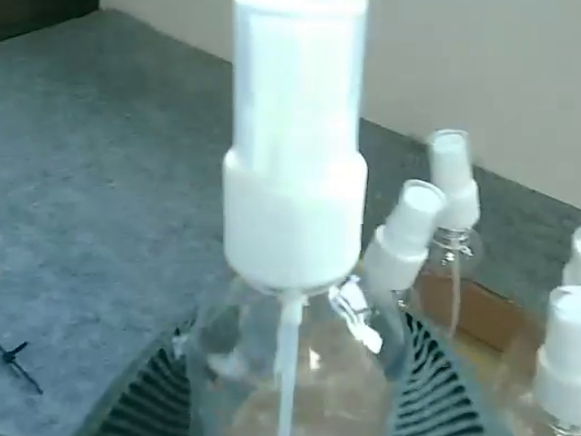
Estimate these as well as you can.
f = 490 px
is the spot at pixel 481,281 closer than 19 centimetres to the camera
Reply YES or NO.
NO

between the spot at pixel 153,227 and the spot at pixel 382,163 which is further from camera
Probably the spot at pixel 382,163.

How far away does the spot at pixel 21,126 sit from the point where this was shot?
It's 46.7 centimetres away.

distance from camera to the spot at pixel 74,137?
It's roughly 45.6 centimetres from the lens.

Now find how far the spot at pixel 389,20 is from the spot at pixel 21,126.
My estimate is 34.2 centimetres.

distance from camera to the spot at pixel 13,6?
Roughly 60.5 centimetres.

